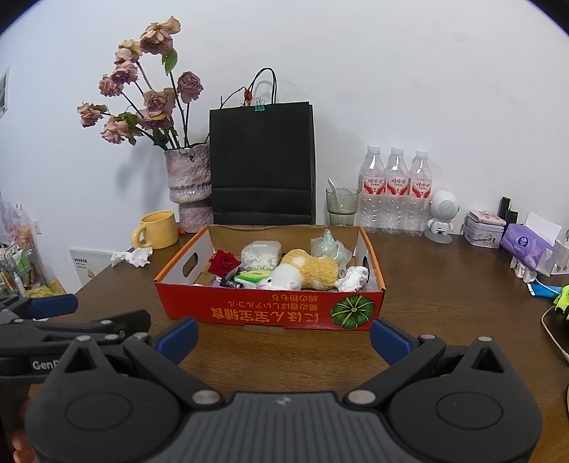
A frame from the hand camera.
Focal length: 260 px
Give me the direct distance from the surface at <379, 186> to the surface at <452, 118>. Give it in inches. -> Roughly 12 in in a straight line.
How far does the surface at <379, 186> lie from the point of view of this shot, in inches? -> Looks like 24 in.
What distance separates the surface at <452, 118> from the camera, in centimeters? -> Roughly 52 cm from the viewpoint.
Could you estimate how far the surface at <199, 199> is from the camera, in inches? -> It's 26 in away.
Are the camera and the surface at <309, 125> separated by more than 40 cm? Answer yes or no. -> Yes.
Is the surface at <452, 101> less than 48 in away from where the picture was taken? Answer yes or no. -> Yes.
